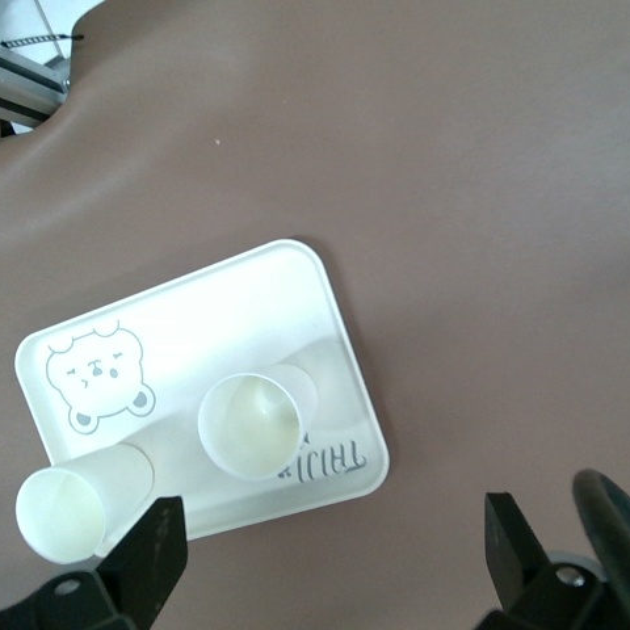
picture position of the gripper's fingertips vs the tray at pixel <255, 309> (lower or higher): lower
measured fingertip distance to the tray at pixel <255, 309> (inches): 11
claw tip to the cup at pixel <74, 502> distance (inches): 13
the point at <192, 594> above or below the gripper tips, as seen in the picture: below
